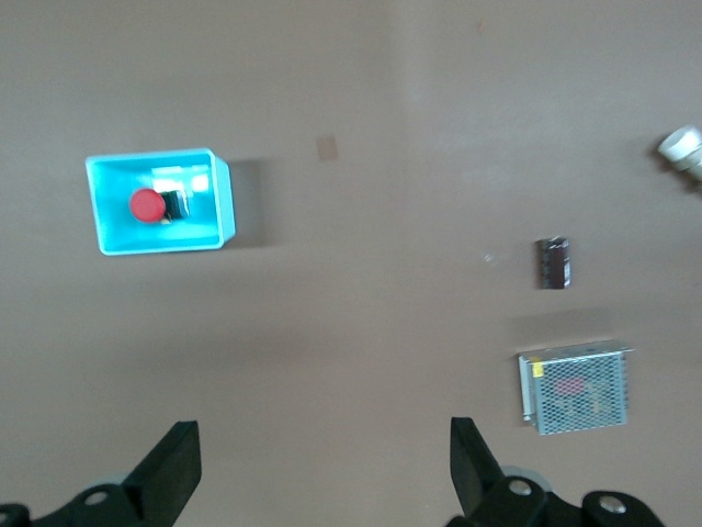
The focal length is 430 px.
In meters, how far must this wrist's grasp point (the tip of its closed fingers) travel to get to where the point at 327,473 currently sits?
0.49

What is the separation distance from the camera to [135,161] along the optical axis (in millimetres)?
482

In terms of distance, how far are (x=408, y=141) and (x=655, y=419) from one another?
0.50 metres

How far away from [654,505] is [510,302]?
362mm

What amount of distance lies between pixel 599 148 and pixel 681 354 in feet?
0.96

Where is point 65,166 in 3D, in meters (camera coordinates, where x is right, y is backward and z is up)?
(-0.370, -0.539, 0.130)

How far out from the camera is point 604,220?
0.53 m

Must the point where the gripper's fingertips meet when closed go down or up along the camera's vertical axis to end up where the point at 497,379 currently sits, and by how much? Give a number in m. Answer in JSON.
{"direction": "down", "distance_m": 0.086}

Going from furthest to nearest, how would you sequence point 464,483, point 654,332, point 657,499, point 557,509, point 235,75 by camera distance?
point 657,499, point 654,332, point 235,75, point 464,483, point 557,509

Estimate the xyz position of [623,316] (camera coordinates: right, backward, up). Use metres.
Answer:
(0.351, -0.550, -0.063)

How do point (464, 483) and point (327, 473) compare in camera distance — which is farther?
point (327, 473)

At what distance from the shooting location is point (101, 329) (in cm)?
57.1

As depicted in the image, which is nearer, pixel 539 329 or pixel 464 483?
pixel 464 483

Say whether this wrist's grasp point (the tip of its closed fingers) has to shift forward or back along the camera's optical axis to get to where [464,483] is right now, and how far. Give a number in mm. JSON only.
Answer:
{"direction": "back", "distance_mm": 34}

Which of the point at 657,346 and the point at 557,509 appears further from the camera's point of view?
the point at 657,346

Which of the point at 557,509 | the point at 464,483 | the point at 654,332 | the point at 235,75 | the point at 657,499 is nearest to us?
the point at 557,509

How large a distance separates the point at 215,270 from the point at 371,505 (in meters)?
0.40

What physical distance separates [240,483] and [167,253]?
34.0cm

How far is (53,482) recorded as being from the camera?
23.95 inches

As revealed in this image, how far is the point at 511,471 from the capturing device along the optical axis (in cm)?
58.2

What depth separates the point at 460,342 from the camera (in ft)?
1.84

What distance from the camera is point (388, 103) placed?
51.7cm

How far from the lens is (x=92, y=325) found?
57.1cm

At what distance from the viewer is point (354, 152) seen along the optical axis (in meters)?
0.53

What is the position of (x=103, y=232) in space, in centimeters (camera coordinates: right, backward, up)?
(-28.8, -48.5, 4.1)

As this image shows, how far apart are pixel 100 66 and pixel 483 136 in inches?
18.85

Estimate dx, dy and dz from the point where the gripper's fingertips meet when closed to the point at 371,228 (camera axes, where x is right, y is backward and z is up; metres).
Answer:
(0.032, -0.377, 0.112)
